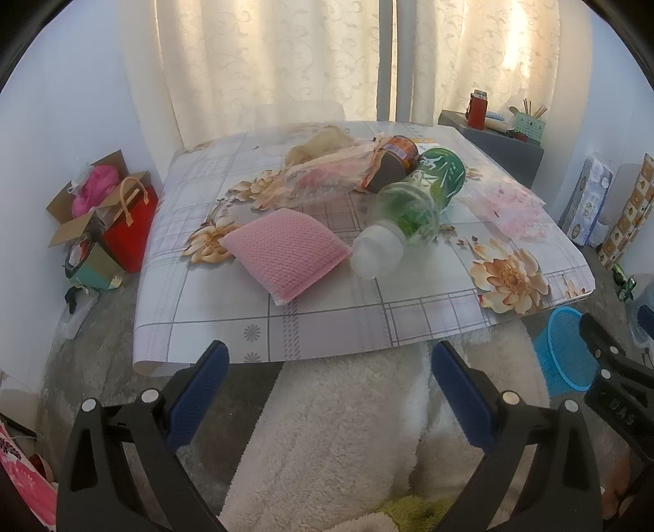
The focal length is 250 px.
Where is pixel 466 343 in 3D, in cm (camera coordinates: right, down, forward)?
(12.6, 6.3, 19.6)

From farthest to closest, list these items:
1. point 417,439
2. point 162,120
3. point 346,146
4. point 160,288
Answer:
point 162,120, point 346,146, point 160,288, point 417,439

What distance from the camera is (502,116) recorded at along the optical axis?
2.856 ft

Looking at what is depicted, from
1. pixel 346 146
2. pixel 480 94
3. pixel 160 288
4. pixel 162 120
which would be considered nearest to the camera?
pixel 160 288

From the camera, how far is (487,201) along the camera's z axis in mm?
320

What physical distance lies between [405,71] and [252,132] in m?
0.776

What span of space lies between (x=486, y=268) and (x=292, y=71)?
1.101 m

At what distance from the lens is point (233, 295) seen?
227 mm

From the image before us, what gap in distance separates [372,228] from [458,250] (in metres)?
0.125

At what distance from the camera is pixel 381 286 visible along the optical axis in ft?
0.740

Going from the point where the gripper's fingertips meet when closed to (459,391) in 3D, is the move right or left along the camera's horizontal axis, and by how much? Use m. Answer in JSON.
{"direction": "right", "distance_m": 0.050}

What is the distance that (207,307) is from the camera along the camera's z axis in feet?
0.717

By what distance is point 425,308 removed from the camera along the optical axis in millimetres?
207

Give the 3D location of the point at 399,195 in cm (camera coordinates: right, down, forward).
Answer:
(6.4, -6.9, 20.9)

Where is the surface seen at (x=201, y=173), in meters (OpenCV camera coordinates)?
(-0.245, -0.195, 0.421)

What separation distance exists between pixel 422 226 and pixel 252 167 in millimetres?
336

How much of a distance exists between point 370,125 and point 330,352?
1.843 ft

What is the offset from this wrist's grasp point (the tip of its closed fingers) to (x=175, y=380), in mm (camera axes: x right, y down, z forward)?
(-54, 3, -58)

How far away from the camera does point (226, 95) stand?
90.2 cm

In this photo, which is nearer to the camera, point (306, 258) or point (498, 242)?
point (306, 258)

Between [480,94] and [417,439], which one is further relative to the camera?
[480,94]

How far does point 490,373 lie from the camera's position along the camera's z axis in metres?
0.175

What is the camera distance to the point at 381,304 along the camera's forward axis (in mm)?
213

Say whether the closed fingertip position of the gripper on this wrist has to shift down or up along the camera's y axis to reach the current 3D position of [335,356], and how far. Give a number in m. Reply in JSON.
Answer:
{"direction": "down", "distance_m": 0.030}

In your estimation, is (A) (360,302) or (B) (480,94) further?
(B) (480,94)

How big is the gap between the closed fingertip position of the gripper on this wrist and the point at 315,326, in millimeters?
73

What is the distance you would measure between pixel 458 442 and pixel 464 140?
62.6 cm
